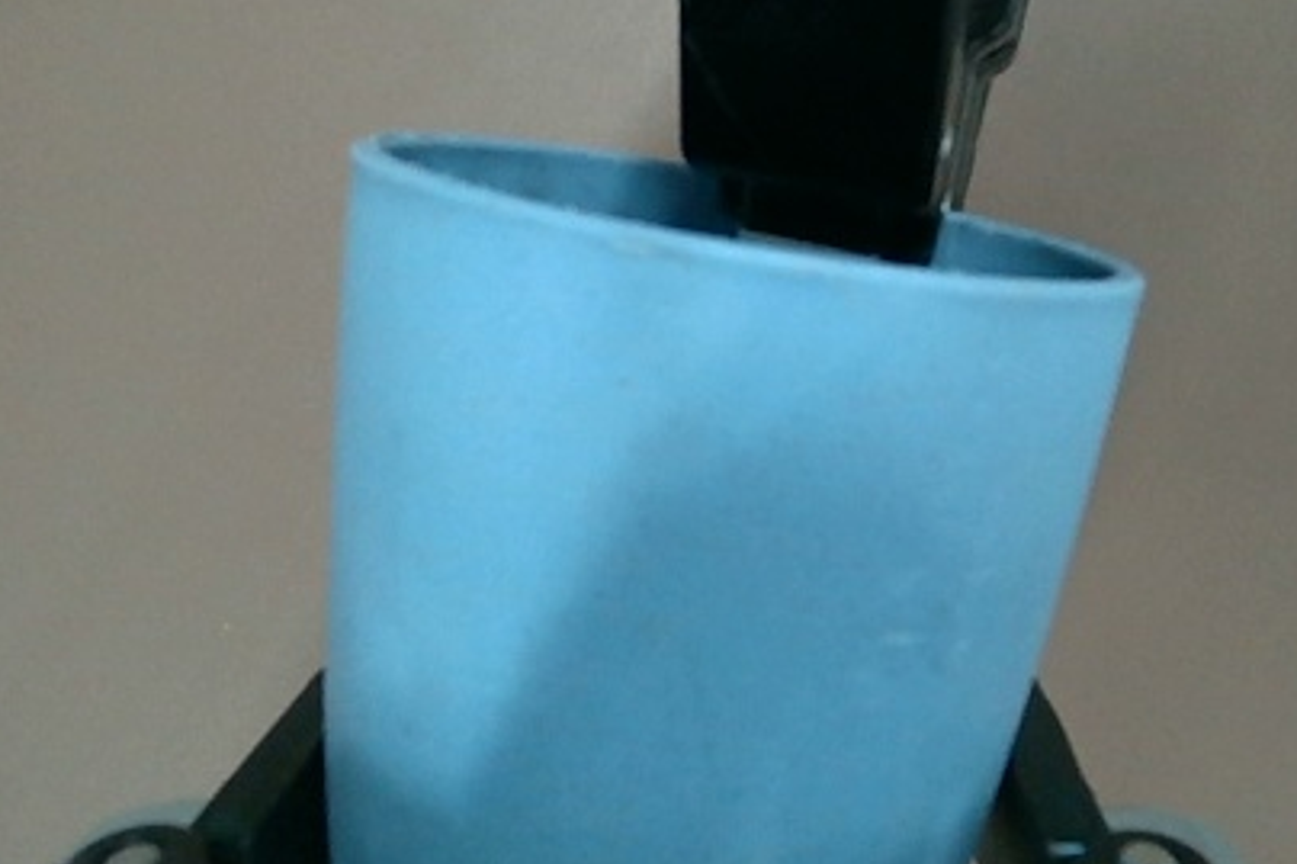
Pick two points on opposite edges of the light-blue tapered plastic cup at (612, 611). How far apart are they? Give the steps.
Actual size ≈ 6.4 cm
Edge pixels: (334, 586), (1038, 650)
Apparent size = sqrt((1038 - 334)^2 + (650 - 586)^2) = 707 px
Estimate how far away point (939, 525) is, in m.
0.10
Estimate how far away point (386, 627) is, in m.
0.11
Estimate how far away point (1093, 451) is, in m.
0.11
